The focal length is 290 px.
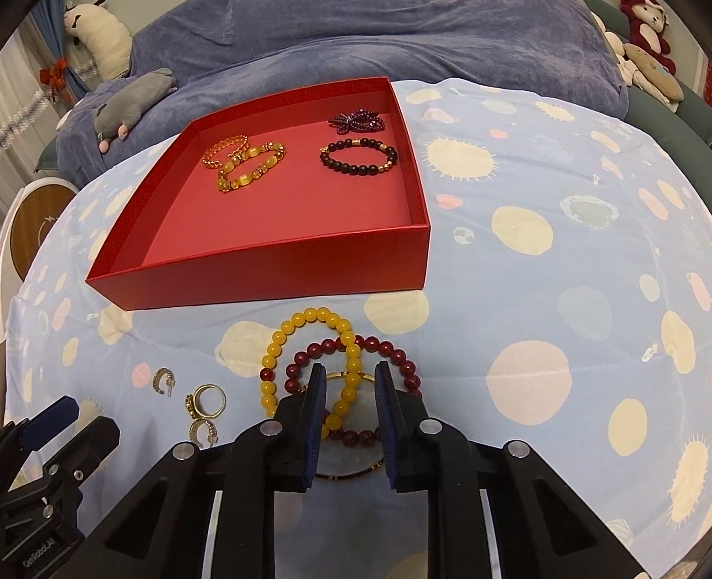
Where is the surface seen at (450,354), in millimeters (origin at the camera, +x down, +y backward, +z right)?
(32, -139, 48)

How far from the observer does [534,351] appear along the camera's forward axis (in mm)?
131

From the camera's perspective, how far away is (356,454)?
0.120m

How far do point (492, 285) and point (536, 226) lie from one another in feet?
0.220

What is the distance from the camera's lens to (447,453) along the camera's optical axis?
0.208 ft

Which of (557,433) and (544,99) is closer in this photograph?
(557,433)

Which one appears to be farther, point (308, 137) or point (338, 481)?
point (308, 137)

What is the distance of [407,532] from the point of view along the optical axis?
96 millimetres

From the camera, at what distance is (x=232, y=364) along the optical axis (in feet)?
0.501

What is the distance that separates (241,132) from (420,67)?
0.619m

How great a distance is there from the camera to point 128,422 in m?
0.138

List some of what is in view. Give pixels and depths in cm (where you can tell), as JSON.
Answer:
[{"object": "dark red bead bracelet", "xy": [385, 348]}, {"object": "red box", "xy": [274, 268], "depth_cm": 14.3}, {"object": "thin gold bangle", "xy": [349, 476]}, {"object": "light blue sheet", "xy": [561, 277], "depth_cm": 15.1}, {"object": "yellow bead bracelet", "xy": [303, 357]}]

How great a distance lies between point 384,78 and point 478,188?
0.541ft

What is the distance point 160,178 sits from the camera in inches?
9.20

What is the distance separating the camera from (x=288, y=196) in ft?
0.736

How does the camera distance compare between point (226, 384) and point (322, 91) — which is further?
point (322, 91)

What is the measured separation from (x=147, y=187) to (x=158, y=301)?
132 mm

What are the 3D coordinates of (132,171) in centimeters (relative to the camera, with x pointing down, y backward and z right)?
(-21.3, -36.5, -39.0)
